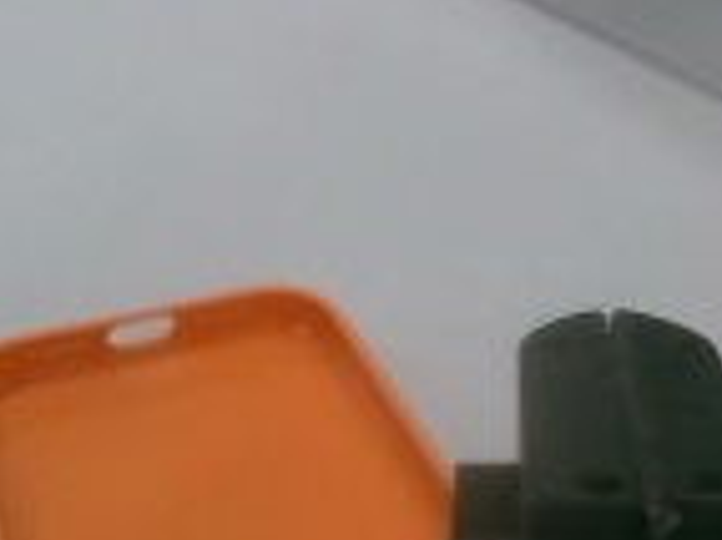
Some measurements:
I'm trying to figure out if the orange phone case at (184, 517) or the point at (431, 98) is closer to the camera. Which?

The closer one is the orange phone case at (184, 517).

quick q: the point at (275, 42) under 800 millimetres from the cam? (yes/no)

Yes

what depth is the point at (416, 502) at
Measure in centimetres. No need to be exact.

Roughly 20 centimetres from the viewpoint.

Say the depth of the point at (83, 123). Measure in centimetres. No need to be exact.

Somewhere near 28 centimetres.

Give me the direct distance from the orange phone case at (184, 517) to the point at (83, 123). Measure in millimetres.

I'd say 125 millimetres.

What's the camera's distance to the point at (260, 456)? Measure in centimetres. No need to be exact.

Looks like 21 centimetres.

